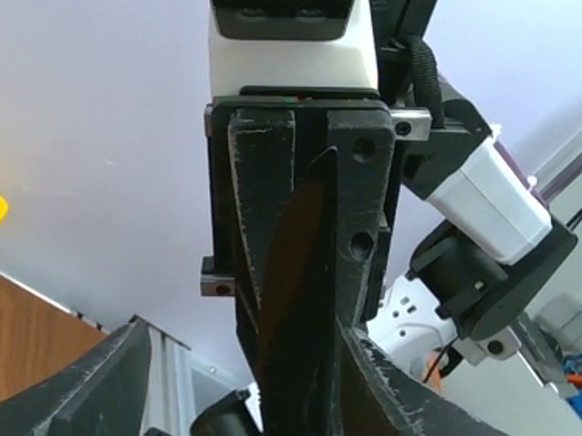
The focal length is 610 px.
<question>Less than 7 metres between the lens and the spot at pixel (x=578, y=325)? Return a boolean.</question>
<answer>True</answer>
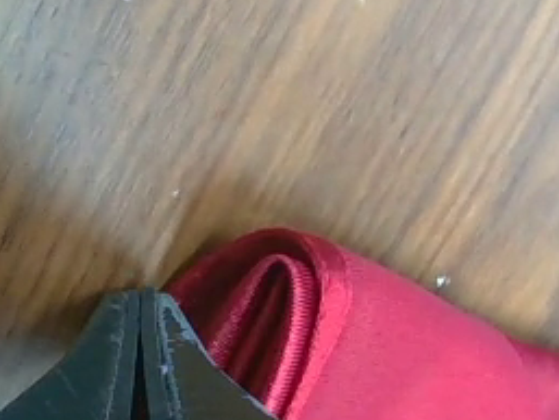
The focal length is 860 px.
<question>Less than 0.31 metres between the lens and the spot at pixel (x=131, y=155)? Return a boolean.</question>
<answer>True</answer>
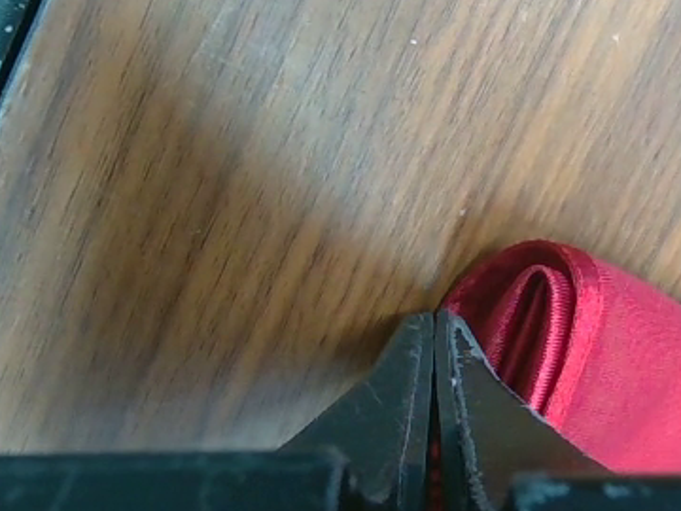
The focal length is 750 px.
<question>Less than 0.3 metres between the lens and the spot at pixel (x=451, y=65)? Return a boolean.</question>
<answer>True</answer>
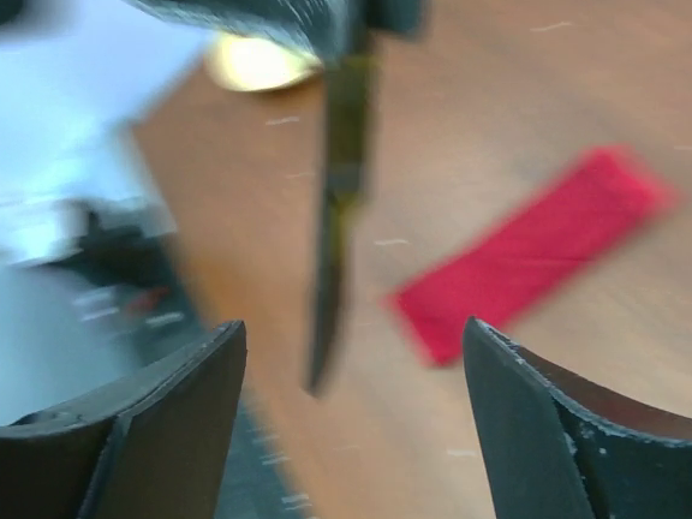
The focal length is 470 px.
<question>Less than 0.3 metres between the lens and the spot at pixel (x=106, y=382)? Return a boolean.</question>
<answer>False</answer>
